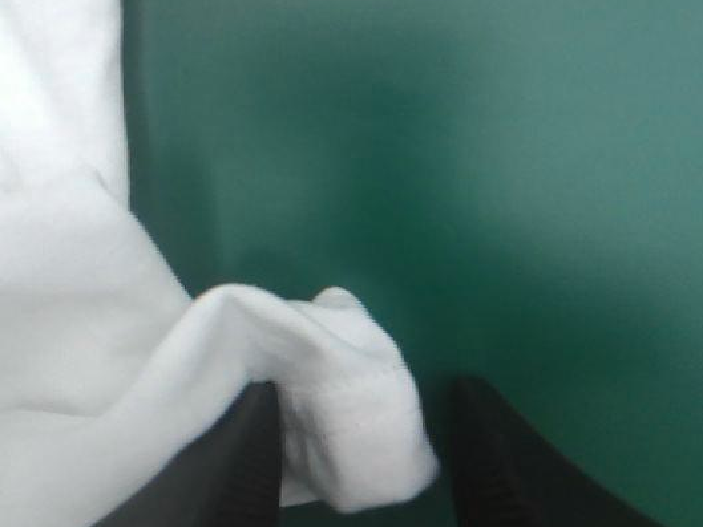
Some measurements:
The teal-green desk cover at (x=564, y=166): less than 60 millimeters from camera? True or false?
False.
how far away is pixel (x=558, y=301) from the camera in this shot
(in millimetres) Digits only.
114
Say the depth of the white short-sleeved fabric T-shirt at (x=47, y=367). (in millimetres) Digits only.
111
